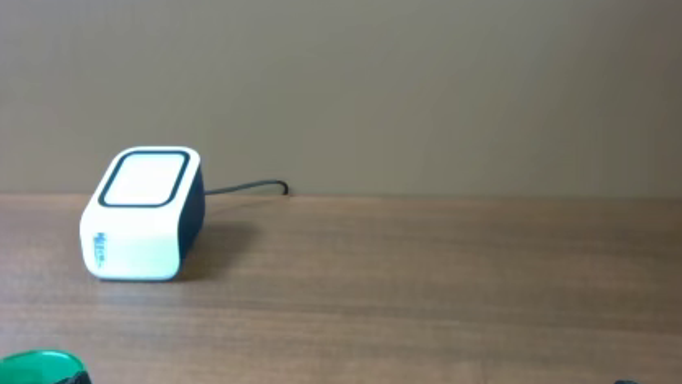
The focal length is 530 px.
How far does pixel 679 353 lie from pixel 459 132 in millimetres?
315

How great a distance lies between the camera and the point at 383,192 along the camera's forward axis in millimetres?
641

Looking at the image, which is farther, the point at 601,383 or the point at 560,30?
the point at 560,30

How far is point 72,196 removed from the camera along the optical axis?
67.2 cm

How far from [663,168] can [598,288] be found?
9.33 inches

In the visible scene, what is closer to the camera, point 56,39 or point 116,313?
point 116,313

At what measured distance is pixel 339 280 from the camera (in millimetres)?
474

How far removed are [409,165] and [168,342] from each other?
0.34 meters

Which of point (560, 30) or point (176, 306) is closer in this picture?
point (176, 306)

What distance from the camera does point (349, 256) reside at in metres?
0.51

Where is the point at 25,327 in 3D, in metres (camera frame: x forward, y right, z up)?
(0.422, -0.254, -0.109)

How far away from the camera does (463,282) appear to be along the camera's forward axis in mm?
465

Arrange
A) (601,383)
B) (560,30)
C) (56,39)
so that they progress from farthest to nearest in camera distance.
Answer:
1. (56,39)
2. (560,30)
3. (601,383)

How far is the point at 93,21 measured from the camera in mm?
585

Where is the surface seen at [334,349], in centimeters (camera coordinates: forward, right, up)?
(38.9, -0.5, -11.7)

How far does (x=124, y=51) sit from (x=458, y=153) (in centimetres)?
39.3

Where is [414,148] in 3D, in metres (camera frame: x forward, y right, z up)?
(0.614, 0.085, 0.050)

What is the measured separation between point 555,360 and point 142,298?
33.8cm

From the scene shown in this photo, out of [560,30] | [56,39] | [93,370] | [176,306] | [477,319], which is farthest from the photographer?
[56,39]

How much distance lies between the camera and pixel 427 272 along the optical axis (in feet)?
1.58

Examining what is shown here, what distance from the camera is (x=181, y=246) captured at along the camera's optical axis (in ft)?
1.57

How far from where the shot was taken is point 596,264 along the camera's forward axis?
48.5 centimetres

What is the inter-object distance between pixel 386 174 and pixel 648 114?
0.970 feet
